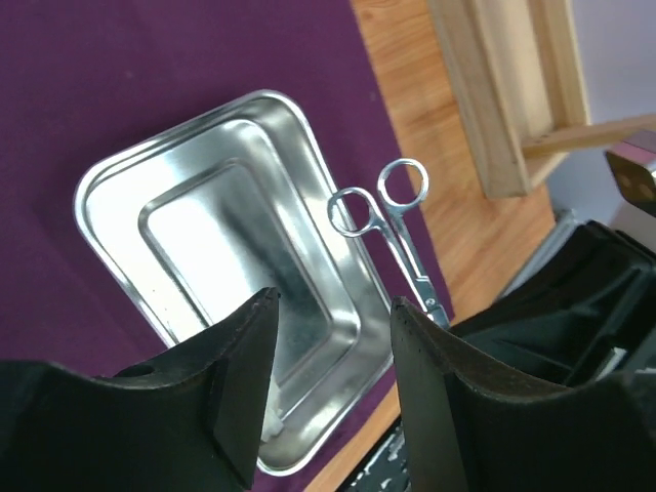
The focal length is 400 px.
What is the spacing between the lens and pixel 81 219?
20.0cm

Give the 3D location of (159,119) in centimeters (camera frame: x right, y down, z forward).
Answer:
(-11.5, -8.5, 26.1)

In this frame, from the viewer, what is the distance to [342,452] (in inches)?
14.64

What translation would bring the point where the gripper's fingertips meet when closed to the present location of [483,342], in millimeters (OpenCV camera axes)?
(94, 40, 101)

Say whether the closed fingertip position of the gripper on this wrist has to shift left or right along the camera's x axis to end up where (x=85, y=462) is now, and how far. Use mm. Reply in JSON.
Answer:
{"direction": "left", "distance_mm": 25}

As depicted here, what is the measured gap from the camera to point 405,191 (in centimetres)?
41.1

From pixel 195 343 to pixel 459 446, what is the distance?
2.35 inches

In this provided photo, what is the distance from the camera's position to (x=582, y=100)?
0.573m

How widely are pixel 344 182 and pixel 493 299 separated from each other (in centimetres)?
29.2

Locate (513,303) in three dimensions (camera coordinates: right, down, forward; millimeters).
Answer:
(112, 34, 250)

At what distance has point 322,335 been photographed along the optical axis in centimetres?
35.2

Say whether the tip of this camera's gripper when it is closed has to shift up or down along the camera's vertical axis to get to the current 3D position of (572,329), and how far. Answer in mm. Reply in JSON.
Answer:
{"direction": "down", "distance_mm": 29}

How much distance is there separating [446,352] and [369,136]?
318mm

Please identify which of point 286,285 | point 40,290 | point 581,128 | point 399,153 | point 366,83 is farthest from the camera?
point 581,128

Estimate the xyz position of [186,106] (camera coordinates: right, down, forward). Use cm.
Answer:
(-10.1, -9.8, 27.2)

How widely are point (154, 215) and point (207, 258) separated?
0.152 ft

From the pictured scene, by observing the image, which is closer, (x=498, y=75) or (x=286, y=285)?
(x=286, y=285)

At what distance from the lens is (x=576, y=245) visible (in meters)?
0.245

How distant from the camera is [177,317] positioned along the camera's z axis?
272mm

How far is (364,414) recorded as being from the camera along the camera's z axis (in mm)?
358

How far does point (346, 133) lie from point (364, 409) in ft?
0.816

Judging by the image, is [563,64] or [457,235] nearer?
[457,235]

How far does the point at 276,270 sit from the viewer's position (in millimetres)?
320

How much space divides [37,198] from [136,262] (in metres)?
0.064

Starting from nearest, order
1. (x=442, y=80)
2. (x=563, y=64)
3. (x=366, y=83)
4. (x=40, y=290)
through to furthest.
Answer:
(x=40, y=290) → (x=366, y=83) → (x=442, y=80) → (x=563, y=64)

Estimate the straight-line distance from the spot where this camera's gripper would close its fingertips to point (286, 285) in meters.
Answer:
0.182

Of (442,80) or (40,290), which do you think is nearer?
(40,290)
